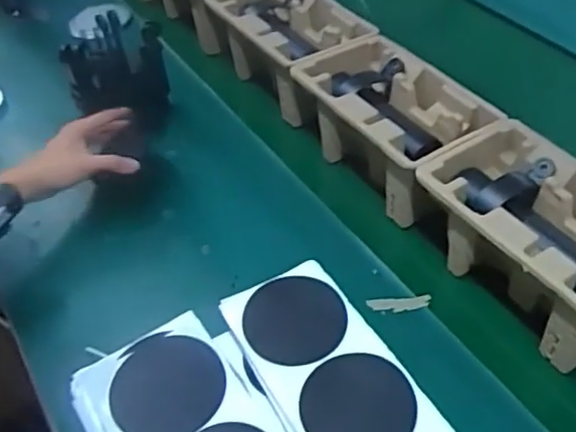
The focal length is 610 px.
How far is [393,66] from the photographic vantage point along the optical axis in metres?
0.733

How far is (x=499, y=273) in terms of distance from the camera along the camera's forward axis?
62.3 cm

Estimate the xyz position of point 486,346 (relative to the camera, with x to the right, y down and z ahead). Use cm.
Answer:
(18.8, 12.4, 56.8)

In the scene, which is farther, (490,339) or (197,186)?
(197,186)

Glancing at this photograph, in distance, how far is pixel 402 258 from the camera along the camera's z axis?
0.661 m

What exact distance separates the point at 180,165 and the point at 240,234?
14.8cm

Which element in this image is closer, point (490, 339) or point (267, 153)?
point (490, 339)

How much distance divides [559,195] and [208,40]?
591 mm

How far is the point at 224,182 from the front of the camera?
0.745 meters

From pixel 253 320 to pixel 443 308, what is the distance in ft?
0.623

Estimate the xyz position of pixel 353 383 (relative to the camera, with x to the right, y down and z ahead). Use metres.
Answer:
(0.056, 0.142, 0.516)

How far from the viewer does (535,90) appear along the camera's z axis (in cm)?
110.8

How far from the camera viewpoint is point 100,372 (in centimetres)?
54.4

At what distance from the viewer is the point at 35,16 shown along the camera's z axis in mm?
1030

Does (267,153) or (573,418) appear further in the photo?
(267,153)

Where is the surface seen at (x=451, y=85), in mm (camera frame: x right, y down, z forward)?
(189, -150, 687)

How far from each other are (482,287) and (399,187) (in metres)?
0.139

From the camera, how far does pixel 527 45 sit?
1.069 metres

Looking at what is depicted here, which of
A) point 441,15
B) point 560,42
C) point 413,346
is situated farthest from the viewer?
point 441,15

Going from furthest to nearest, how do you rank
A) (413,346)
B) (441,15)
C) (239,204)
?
1. (441,15)
2. (239,204)
3. (413,346)

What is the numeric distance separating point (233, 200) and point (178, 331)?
210mm

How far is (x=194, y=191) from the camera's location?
0.741 metres

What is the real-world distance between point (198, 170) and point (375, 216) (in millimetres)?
228
